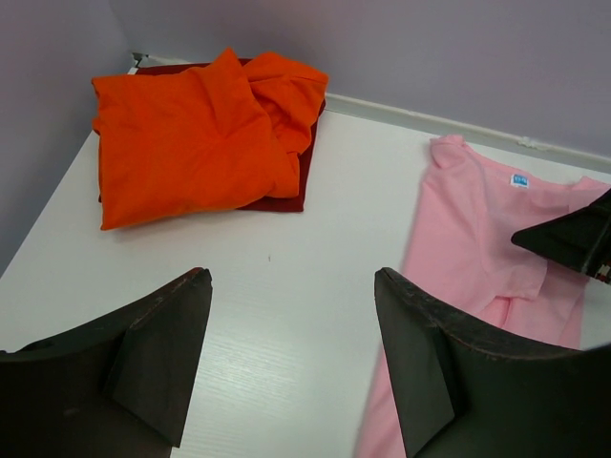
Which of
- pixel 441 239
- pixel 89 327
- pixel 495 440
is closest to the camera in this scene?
pixel 495 440

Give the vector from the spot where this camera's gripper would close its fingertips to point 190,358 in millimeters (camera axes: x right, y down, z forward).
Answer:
(-34, 26, -23)

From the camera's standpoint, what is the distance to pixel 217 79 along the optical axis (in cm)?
44.4

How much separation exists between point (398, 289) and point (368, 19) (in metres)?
0.427

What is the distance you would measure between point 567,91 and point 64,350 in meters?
0.581

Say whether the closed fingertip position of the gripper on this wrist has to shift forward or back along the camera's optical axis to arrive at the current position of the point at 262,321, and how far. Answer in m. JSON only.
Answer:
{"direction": "forward", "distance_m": 0.252}

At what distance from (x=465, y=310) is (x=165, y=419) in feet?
1.235

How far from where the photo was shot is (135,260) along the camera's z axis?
423mm

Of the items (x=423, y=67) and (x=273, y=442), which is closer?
(x=273, y=442)

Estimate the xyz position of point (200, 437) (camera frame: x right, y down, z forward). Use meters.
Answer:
(-0.102, 0.192, 0.351)

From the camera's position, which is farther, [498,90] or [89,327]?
[498,90]

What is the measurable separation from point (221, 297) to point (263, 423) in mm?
135

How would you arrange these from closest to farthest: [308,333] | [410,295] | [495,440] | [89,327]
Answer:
[495,440], [89,327], [410,295], [308,333]

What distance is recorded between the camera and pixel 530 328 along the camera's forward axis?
410 millimetres

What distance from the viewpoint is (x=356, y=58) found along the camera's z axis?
497mm

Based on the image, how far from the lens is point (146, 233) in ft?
1.436

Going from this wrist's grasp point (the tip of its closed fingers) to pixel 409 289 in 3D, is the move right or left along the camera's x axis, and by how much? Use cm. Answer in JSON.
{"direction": "right", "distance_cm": 3.7}

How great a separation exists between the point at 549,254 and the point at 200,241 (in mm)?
377

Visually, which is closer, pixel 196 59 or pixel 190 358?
pixel 190 358

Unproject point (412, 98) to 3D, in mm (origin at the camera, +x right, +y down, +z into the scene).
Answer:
(150, -195, 534)

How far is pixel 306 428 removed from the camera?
0.359 meters

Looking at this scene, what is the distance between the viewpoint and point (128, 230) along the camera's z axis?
43.8cm

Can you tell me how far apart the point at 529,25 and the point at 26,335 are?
0.629 meters

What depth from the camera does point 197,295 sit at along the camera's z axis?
13.3 centimetres

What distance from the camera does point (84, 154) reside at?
1.592 feet

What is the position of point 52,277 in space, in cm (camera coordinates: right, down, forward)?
(-28.3, 4.7, 40.9)

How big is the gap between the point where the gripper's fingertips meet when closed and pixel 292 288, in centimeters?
27.4
